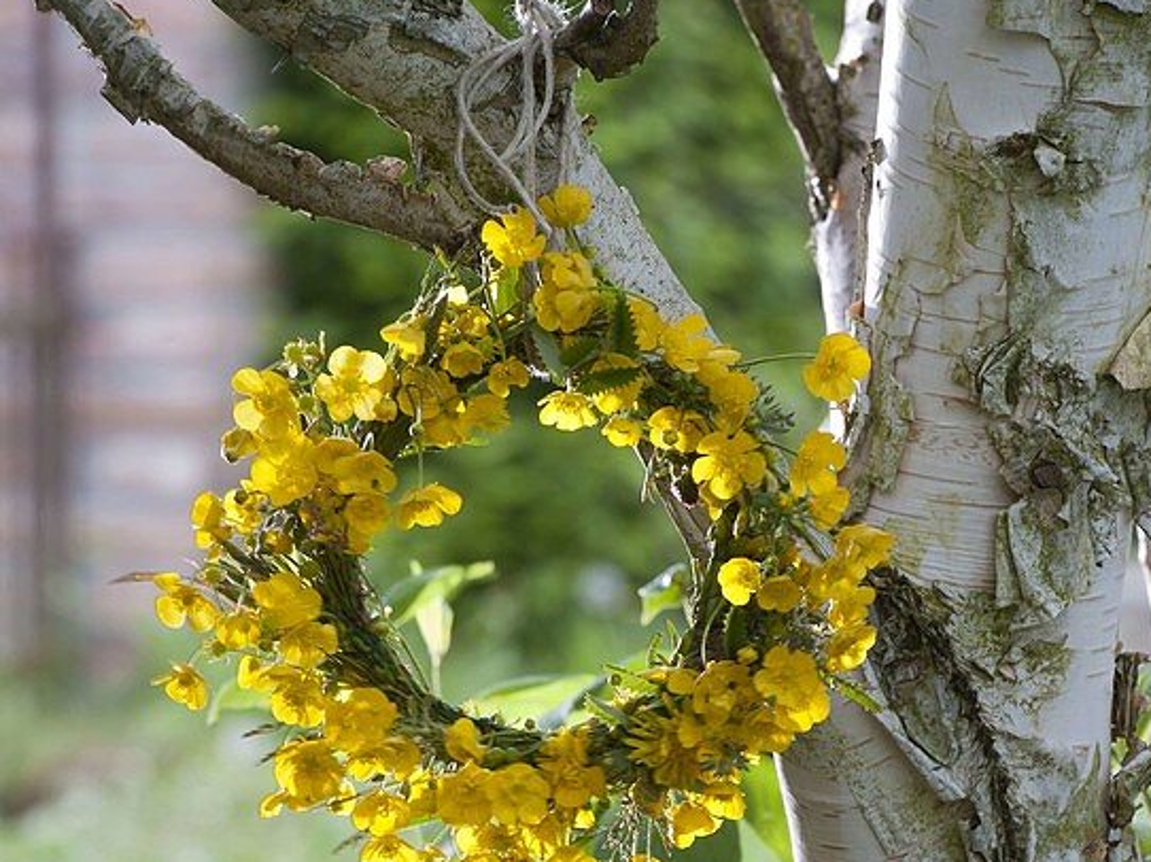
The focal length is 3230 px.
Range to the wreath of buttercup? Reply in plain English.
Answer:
The wreath of buttercup sits 1016 millimetres from the camera.
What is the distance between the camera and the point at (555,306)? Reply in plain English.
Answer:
Relative to the camera, the point at (555,306) sits at a depth of 994 millimetres.
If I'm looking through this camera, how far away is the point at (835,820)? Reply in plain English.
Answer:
Judging by eye, the point at (835,820) is 1074 millimetres from the camera.
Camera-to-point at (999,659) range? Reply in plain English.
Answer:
In this image, the depth of the point at (999,659) is roughly 1082 millimetres.
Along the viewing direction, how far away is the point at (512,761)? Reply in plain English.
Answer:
Along the camera's viewing axis, the point at (512,761) is 1014 millimetres out.
